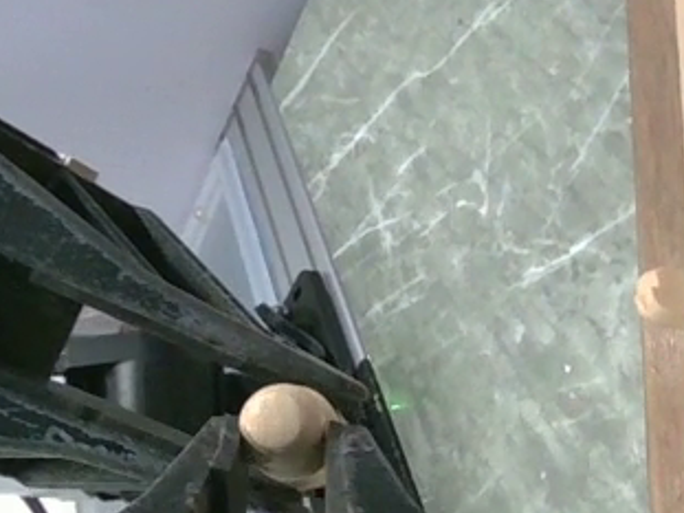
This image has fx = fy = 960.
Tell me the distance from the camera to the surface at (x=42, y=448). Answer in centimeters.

roughly 15.3 centimetres

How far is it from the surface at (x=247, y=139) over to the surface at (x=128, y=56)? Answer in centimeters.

roughly 10.0 centimetres

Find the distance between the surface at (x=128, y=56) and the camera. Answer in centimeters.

roughly 66.7 centimetres

